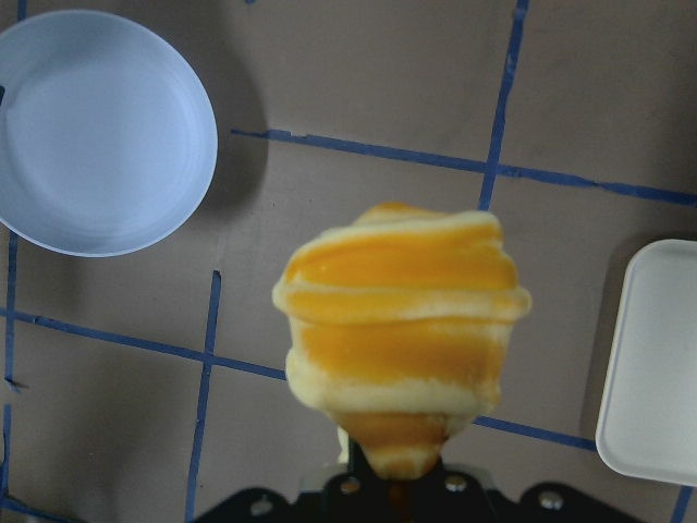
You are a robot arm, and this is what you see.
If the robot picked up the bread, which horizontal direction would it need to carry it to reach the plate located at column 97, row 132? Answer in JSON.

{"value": "left"}

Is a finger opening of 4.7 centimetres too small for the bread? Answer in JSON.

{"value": true}

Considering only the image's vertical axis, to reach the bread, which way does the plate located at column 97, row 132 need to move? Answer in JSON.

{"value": "down"}

